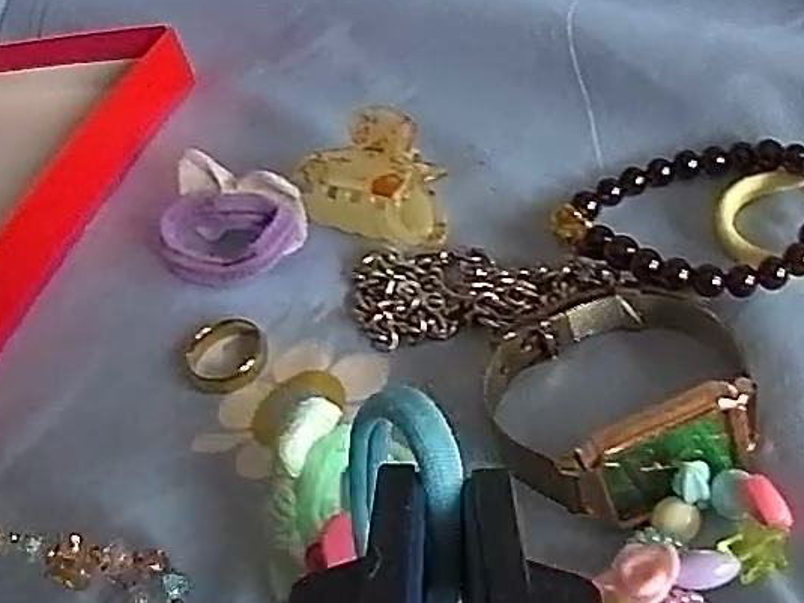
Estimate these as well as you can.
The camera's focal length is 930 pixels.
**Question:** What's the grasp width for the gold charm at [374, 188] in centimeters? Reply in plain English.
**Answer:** The gold charm at [374, 188] measures 4.3 cm across.

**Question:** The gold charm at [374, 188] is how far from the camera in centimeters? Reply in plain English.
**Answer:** From where the picture was taken, the gold charm at [374, 188] is about 25.0 cm away.

